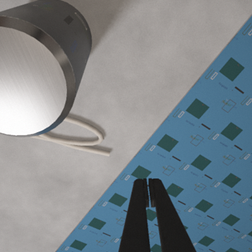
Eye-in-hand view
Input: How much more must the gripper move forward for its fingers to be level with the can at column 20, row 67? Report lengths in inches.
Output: 1.2 in
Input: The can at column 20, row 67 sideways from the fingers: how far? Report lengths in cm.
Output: left by 6.2 cm
